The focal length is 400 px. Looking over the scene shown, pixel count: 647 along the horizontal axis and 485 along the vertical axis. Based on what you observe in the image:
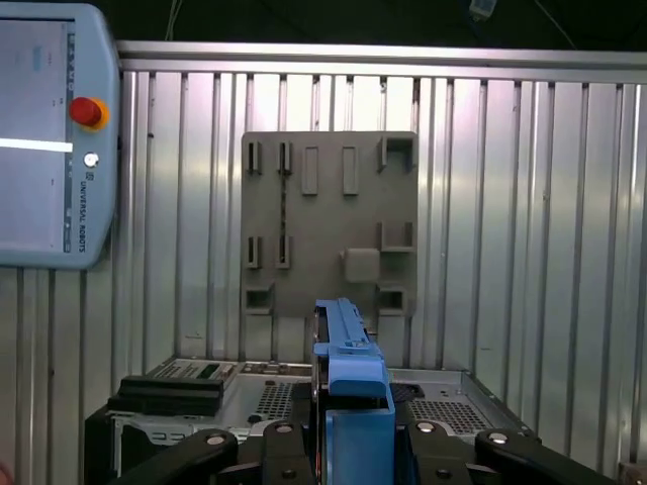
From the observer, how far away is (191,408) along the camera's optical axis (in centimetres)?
33.3

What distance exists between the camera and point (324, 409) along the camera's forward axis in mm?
131

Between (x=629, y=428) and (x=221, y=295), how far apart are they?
514mm

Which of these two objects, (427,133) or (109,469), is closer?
(109,469)

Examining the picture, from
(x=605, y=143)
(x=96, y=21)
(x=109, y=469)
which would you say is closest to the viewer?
(x=109, y=469)

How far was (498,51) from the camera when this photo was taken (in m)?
0.47

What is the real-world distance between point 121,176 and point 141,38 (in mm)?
1100

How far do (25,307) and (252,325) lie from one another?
28.8 centimetres

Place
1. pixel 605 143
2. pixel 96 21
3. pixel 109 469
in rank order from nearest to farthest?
1. pixel 109 469
2. pixel 96 21
3. pixel 605 143

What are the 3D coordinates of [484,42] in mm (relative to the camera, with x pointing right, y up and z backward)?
(528, 667, -1286)

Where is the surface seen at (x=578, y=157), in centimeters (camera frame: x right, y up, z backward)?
(30.7, 10.9, -47.4)

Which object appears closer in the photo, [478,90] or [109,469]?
[109,469]

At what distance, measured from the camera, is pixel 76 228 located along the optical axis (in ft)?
1.48

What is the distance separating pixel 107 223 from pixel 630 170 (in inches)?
24.20

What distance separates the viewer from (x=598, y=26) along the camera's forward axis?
127.7 cm

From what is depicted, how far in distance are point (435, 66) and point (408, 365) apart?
14.17 inches

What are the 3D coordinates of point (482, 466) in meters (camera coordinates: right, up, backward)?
(0.044, -0.060, -0.109)

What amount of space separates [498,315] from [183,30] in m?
1.34

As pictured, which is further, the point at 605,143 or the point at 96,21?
the point at 605,143

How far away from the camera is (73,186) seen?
447 mm

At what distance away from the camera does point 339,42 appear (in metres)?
1.30

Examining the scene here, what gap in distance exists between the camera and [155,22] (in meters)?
1.32

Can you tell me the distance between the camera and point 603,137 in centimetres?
47.2
